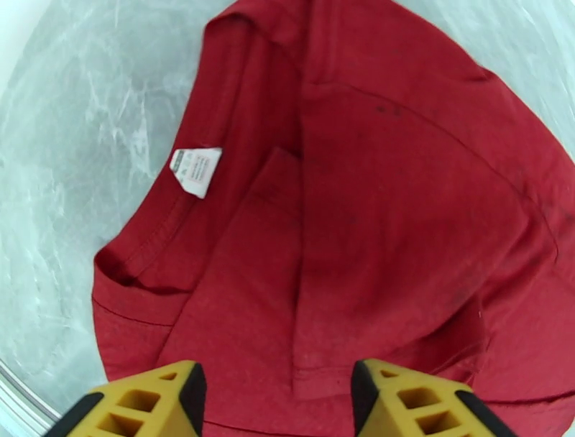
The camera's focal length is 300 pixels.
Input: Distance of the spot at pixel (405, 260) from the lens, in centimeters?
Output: 14.8 cm
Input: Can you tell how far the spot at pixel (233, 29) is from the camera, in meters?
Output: 0.135 m
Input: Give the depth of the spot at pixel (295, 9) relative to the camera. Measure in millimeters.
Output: 134 mm
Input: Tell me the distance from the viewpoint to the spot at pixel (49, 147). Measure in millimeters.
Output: 148 mm
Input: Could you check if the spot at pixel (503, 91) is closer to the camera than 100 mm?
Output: No
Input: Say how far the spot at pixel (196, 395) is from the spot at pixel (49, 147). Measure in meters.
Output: 0.177 m
